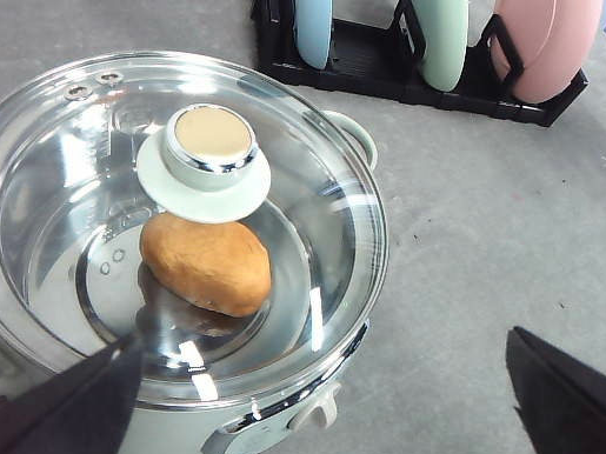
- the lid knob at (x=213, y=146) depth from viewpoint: 11 inches
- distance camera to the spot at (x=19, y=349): 10 inches
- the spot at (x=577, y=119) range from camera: 30 inches
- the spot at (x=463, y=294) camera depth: 20 inches
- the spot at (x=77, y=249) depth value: 16 inches
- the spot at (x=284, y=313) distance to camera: 16 inches
